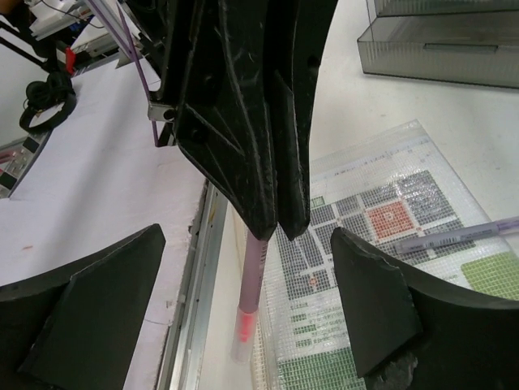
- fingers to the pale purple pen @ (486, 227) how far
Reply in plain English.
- Measured from the fingertips, the pale purple pen @ (486, 227) is 23.0 centimeters away.
